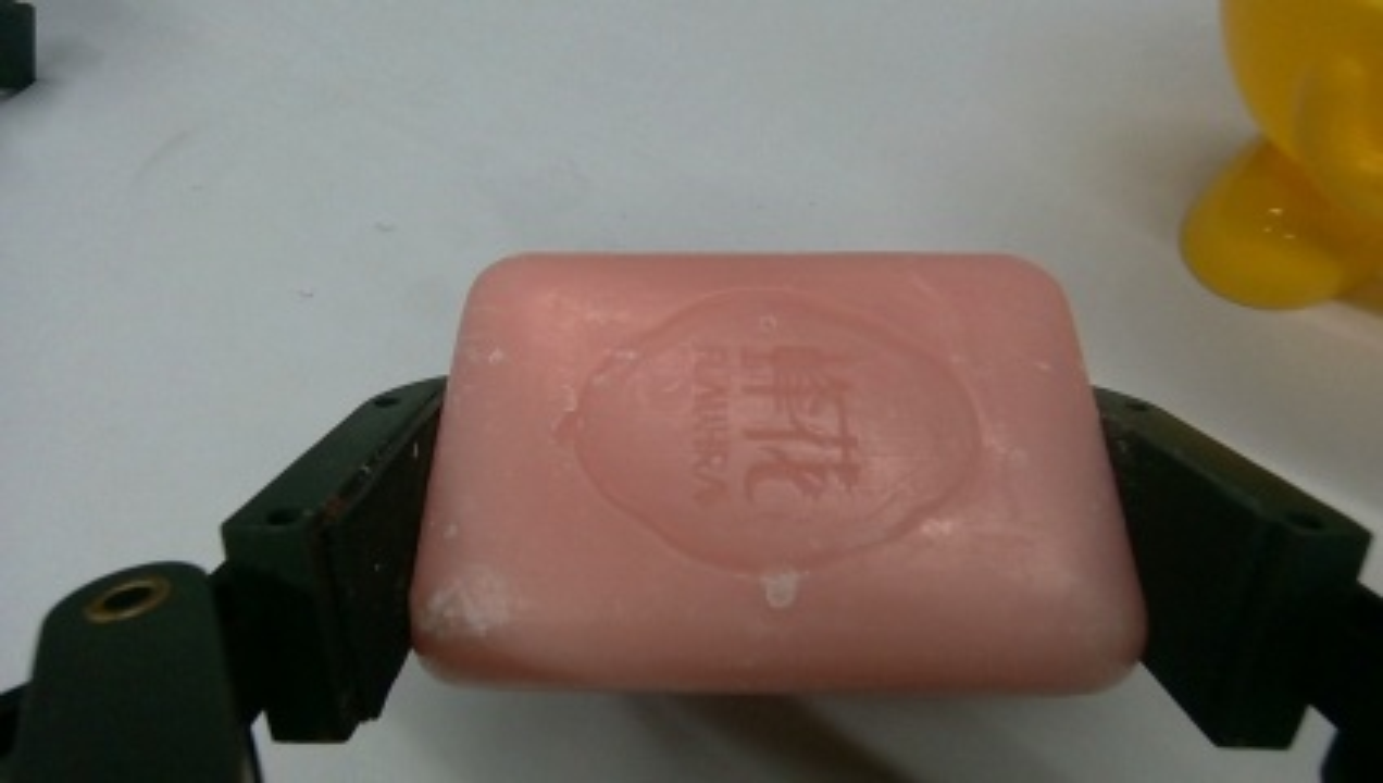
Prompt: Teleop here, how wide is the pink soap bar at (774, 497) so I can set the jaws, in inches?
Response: 1.9 inches, roughly.

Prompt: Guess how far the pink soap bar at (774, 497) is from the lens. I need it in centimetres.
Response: About 7.1 centimetres from the camera.

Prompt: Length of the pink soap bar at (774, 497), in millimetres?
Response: 72 millimetres or so.

